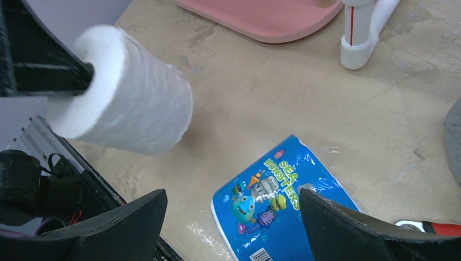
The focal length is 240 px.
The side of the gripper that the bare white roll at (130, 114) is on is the left.
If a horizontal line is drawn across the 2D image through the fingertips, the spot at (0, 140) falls above it.
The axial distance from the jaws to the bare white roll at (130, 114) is 8.3 cm.
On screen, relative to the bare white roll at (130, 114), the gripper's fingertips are lower.
